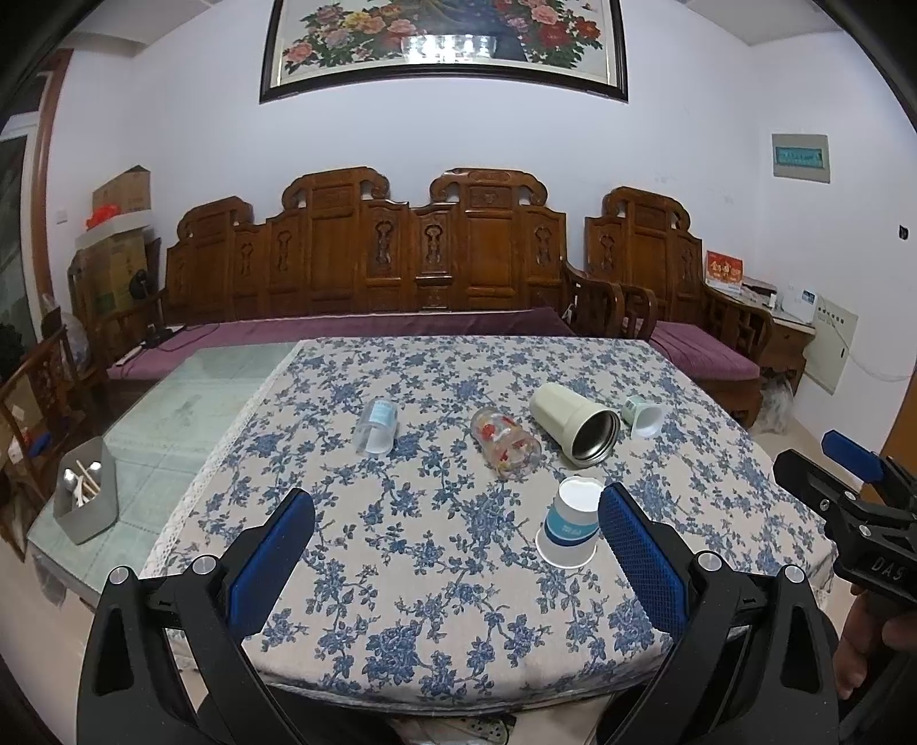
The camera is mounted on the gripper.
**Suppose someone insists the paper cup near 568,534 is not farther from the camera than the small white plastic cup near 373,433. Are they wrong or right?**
Right.

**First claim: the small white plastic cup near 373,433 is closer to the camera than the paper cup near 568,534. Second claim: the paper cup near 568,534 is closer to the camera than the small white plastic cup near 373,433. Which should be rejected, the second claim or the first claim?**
The first claim.

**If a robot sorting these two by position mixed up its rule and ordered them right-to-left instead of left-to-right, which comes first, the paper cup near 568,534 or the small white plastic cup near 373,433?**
The paper cup.

